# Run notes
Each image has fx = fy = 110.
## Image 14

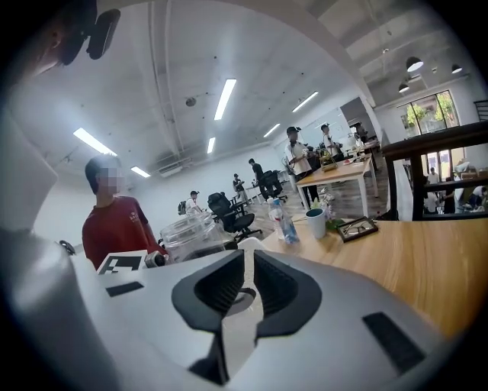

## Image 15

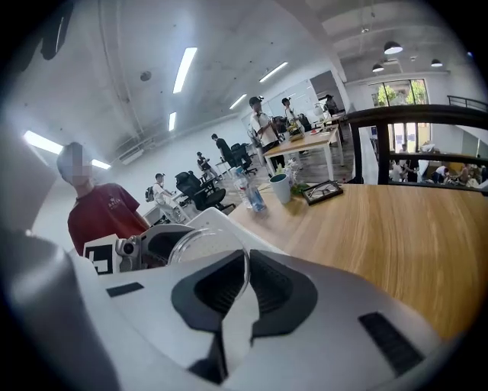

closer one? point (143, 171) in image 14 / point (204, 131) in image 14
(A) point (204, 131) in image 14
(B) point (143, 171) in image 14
B

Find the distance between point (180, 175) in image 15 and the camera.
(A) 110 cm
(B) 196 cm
B

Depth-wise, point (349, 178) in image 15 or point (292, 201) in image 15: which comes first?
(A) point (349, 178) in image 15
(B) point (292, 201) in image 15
B

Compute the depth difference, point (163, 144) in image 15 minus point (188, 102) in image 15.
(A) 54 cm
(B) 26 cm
A

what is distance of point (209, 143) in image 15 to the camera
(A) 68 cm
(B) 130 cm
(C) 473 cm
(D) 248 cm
C

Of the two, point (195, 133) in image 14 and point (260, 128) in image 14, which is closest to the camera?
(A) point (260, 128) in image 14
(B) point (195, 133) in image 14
B

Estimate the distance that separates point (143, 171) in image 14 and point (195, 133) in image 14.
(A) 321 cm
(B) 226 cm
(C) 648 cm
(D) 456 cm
B

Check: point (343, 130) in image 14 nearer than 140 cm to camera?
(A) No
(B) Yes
A

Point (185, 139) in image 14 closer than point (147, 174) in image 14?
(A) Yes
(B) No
B

